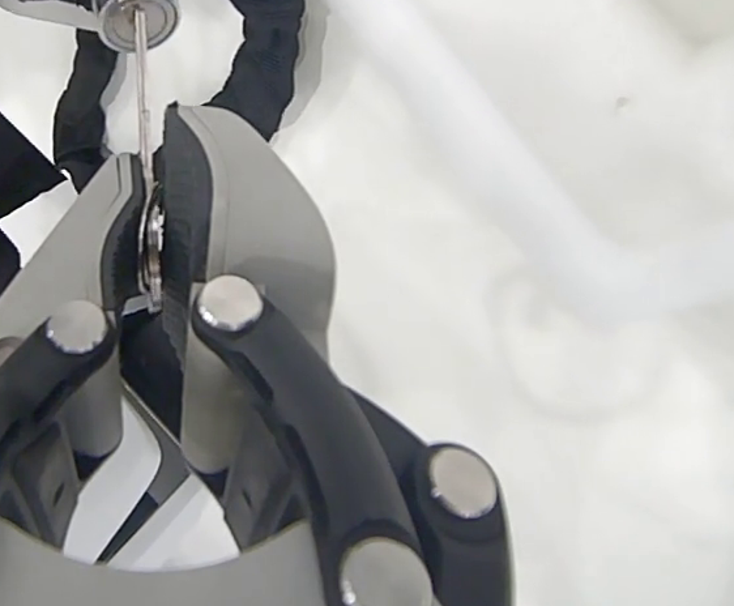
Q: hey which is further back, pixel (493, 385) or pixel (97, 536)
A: Pixel (97, 536).
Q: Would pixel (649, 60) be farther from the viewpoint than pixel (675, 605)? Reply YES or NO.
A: NO.
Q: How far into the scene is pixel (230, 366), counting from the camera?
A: ~0.081 m.
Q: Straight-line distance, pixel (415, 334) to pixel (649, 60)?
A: ~0.165 m.
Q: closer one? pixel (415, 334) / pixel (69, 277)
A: Pixel (69, 277).
